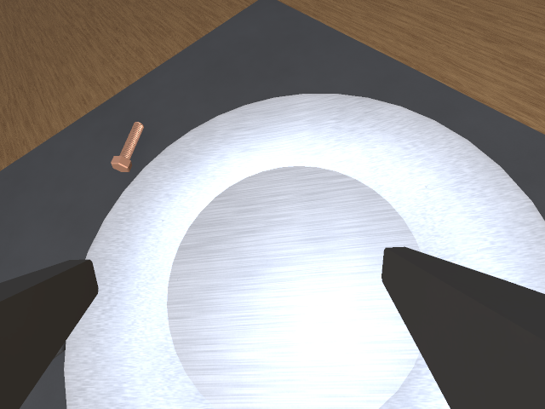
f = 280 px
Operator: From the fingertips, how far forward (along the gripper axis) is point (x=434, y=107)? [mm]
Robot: 104
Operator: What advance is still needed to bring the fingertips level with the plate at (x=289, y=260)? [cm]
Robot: 5.0
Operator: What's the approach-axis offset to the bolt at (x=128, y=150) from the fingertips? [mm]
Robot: 135
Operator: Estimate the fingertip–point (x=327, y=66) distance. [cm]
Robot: 19.4
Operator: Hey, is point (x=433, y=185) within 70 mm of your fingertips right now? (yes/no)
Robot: no
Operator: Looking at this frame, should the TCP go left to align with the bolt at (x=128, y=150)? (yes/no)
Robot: yes
